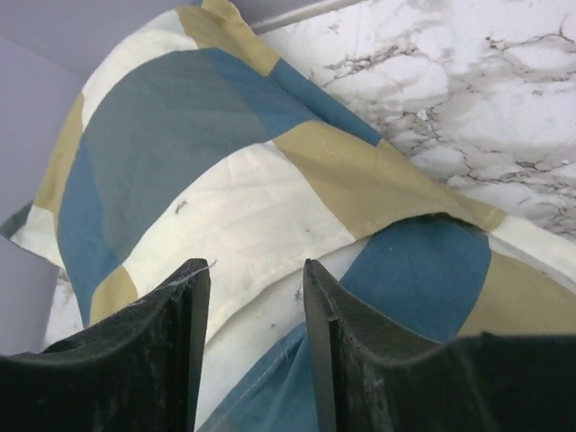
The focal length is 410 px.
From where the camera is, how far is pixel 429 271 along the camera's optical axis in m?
0.21

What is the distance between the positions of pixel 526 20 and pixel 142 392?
1.350 ft

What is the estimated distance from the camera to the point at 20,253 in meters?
0.67

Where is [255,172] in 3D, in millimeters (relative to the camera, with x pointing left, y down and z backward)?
(21, -28, -256)

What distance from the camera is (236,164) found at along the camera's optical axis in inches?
10.34

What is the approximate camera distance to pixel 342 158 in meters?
0.26

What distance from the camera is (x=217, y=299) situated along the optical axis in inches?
8.47

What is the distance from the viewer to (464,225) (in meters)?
0.23

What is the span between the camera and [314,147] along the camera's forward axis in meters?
0.26

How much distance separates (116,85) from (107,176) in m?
0.09

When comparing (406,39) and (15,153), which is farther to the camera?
(15,153)

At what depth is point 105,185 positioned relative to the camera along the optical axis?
316 mm

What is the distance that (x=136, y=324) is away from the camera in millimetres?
85

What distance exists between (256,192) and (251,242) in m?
0.03

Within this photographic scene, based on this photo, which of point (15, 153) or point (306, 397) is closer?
point (306, 397)

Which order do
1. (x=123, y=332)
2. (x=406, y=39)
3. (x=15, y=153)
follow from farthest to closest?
(x=15, y=153) → (x=406, y=39) → (x=123, y=332)

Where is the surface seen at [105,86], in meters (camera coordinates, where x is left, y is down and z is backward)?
(0.166, -0.118, -0.358)

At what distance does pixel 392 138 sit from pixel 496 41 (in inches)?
4.67

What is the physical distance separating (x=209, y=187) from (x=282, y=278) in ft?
0.28

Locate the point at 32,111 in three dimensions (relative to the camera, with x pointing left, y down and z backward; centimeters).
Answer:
(45.2, -18.5, -68.8)

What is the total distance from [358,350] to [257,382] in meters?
0.14

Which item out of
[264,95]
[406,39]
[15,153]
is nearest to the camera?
[264,95]

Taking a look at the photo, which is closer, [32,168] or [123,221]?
[123,221]
